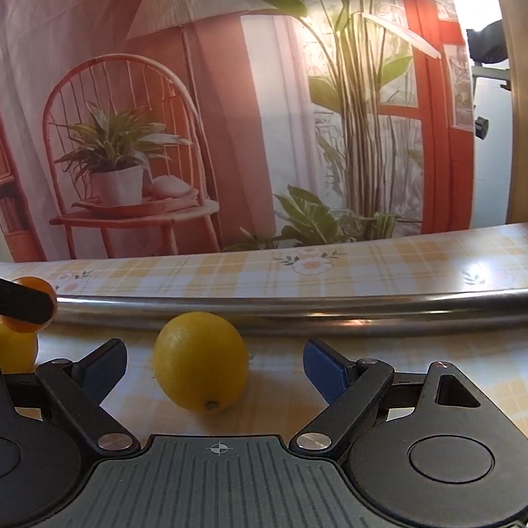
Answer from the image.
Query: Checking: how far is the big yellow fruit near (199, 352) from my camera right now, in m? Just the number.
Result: 0.166
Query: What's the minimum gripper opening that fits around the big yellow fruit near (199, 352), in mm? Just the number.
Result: 53
